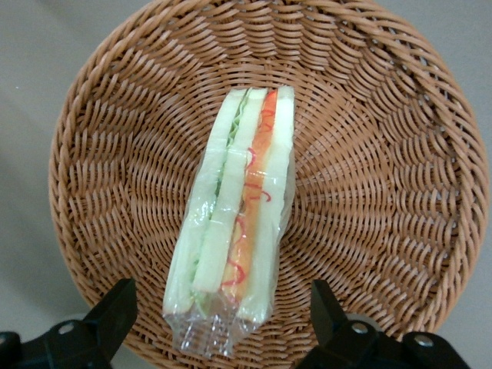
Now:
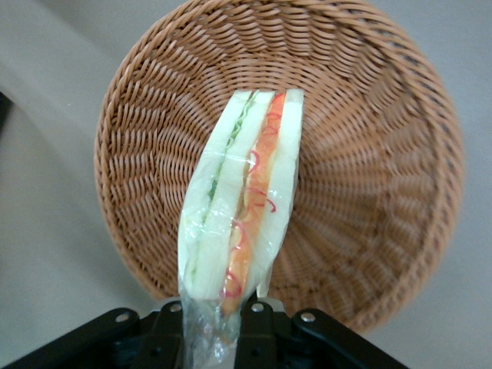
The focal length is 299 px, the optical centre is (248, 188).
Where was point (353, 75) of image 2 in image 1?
[371, 100]
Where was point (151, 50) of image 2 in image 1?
[138, 38]
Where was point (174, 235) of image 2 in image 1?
[144, 258]
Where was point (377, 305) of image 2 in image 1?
hidden
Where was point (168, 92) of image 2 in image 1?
[152, 91]
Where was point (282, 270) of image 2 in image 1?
hidden
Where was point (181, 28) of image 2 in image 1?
[180, 16]
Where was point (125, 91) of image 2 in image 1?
[98, 85]
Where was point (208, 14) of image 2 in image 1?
[216, 5]
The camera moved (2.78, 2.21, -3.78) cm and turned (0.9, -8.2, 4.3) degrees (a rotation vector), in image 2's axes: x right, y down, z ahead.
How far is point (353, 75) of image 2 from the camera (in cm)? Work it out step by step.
Same point in image 1: (371, 100)
Lens distortion: small
With the camera's turn undone = (371, 100) rotated by (-0.9, 8.2, -4.3) degrees = (416, 88)
Parallax in x = 416 - 353 = 63 px
Pixels from centre = 416 - 248 = 168 px
Depth = (focal length · move right - pixels from centre · move ahead) / parallax = (299 · 2.78 - 168 · (-3.78)) / 63 = (831.22 - (-635.04)) / 63 = 1466.26 / 63 = 23.3 cm
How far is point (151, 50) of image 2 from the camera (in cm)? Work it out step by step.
Same point in image 1: (138, 38)
Lens distortion: small
With the camera's turn undone = (138, 38) rotated by (-0.9, 8.2, -4.3) degrees = (175, 57)
Parallax in x = 175 - 151 = 24 px
Pixels from centre = 175 - 248 = -73 px
Depth = (focal length · move right - pixels from centre · move ahead) / parallax = (299 · 2.78 - (-73) · (-3.78)) / 24 = (831.22 - 275.94) / 24 = 555.28 / 24 = 23.1 cm
